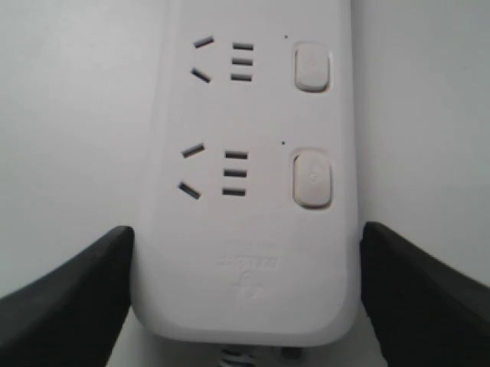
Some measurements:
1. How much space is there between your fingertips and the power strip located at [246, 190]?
1 in.
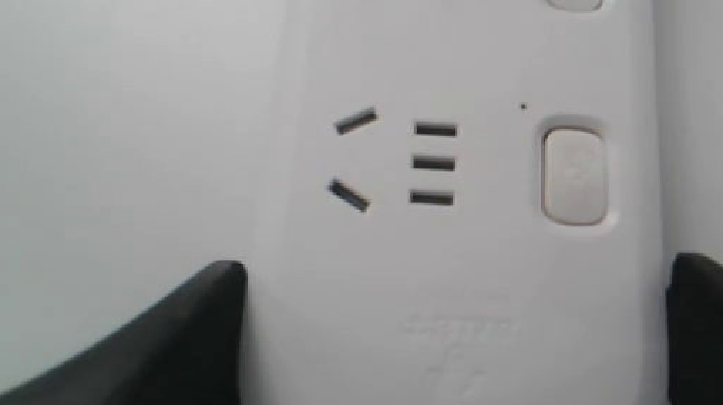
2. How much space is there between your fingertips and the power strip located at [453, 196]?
1 in.
